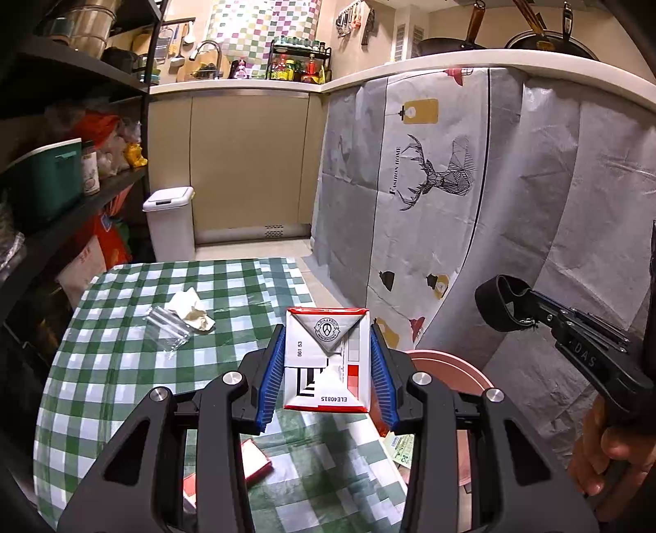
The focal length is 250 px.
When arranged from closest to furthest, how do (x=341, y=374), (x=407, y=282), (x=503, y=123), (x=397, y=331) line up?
(x=341, y=374), (x=503, y=123), (x=407, y=282), (x=397, y=331)

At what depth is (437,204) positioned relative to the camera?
49.2 centimetres

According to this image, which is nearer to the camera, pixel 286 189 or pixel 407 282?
pixel 407 282

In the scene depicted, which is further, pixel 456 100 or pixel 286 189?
pixel 286 189

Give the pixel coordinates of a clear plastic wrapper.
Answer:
(168, 328)

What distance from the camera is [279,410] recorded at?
0.826ft

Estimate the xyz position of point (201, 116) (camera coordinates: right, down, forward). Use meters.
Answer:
(-0.556, -0.658, 0.857)

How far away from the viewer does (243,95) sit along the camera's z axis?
0.881m

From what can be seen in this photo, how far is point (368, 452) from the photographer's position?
21.3cm

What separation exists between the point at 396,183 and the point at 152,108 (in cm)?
105.5

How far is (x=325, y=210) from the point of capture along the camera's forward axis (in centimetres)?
105.3

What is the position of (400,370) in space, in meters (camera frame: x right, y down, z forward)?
(0.026, 0.037, 0.082)

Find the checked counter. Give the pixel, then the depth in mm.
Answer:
[135,369], 248 mm

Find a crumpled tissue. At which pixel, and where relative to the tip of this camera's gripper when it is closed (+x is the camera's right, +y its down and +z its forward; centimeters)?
[193,310], offset (-20.1, 2.9, 20.3)

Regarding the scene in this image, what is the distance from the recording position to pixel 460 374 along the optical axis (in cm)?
37.8

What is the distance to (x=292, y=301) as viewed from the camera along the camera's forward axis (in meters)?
0.433

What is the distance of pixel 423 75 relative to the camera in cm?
41.4

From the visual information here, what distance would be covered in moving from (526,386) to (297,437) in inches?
14.88

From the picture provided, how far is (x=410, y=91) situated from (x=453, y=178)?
0.244 metres

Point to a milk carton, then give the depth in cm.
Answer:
[327, 359], 10.0 cm

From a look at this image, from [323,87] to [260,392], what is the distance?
1228 mm

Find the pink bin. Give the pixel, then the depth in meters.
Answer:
(451, 365), 0.387 meters
